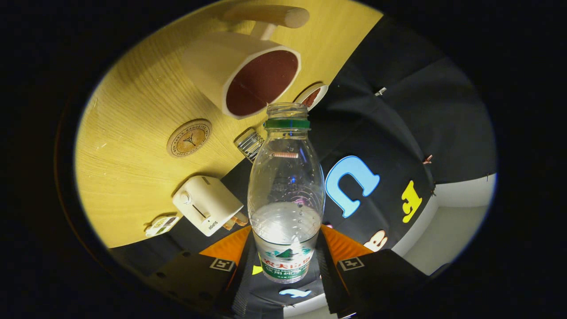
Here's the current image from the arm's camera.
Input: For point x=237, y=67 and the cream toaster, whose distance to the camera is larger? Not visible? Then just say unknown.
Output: The cream toaster.
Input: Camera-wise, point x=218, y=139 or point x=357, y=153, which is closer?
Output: Point x=218, y=139.
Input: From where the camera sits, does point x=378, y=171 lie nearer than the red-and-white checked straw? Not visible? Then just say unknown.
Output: unknown
